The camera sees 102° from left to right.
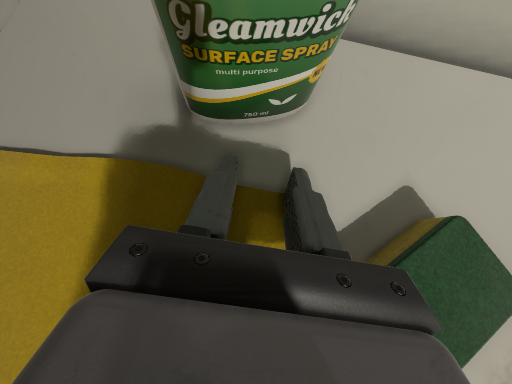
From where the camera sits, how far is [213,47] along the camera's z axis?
0.337 feet

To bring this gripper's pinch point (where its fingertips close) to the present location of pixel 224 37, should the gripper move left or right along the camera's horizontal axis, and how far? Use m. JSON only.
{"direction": "left", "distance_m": 0.019}

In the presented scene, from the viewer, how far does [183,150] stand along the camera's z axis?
166 mm

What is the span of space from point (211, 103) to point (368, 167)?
0.454 feet

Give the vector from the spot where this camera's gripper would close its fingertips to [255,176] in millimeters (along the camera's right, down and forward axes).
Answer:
(-5, -2, 13)

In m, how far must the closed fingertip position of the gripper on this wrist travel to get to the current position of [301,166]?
0.040

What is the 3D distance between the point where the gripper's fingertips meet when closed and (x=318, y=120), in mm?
81

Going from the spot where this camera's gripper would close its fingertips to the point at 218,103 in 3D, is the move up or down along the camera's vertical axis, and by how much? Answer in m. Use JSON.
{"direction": "up", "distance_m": 0.051}

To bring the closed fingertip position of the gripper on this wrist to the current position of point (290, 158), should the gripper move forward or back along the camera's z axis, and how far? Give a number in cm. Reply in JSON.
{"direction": "forward", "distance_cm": 2.0}

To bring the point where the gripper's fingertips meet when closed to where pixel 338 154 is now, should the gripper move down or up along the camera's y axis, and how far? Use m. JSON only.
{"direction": "up", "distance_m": 0.022}

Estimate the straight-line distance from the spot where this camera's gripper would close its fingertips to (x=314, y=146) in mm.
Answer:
60

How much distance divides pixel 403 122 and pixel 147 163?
226 millimetres

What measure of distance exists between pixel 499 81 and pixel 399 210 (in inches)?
7.74

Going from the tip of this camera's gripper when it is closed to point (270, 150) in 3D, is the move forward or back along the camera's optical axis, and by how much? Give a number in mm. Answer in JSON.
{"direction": "forward", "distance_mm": 20}

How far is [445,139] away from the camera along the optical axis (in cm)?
19.4

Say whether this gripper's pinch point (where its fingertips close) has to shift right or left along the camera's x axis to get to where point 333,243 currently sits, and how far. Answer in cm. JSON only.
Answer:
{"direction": "right", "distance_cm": 2.9}

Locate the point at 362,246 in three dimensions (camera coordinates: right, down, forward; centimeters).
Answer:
(8.3, 4.2, 16.2)

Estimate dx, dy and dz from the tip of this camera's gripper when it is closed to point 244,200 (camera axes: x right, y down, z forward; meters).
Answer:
(-0.013, 0.017, 0.003)

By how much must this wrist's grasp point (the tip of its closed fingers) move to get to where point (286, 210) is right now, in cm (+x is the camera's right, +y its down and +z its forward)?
(1.7, 2.3, -1.0)

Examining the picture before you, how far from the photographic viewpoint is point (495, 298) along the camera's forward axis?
0.129 metres
